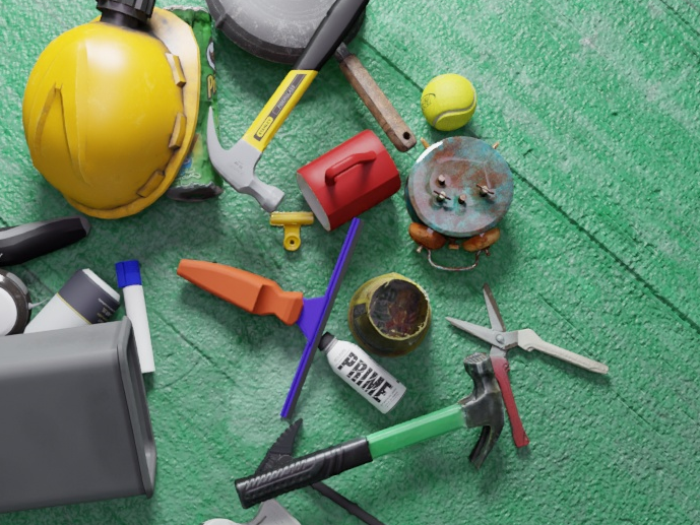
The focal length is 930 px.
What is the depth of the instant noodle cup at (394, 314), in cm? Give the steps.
Edge pixels: (391, 272), (391, 357)
Real size across the view ≈ 9.7 cm
Apparent size = 357 - 272 = 85 px
Depth = focal length * real size / apparent size = 930 * 9.7 / 85 = 106.1 cm
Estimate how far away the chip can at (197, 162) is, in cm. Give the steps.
Edge pixels: (194, 7), (193, 202)
Real size across the view ≈ 23.1 cm
Apparent size = sqrt((194 - 193)^2 + (202 - 7)^2) = 195 px
Depth = focal length * real size / apparent size = 930 * 23.1 / 195 = 110.2 cm
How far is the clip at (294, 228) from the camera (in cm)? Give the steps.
Edge pixels: (269, 220), (314, 220)
Real size across the view ≈ 5.4 cm
Apparent size = 314 - 269 = 45 px
Depth = focal length * real size / apparent size = 930 * 5.4 / 45 = 111.6 cm
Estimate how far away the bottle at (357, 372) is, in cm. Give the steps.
Edge pixels: (321, 337), (397, 403)
Real size across the view ≈ 11.7 cm
Apparent size = sqrt((397 - 321)^2 + (403 - 337)^2) = 101 px
Depth = focal length * real size / apparent size = 930 * 11.7 / 101 = 107.7 cm
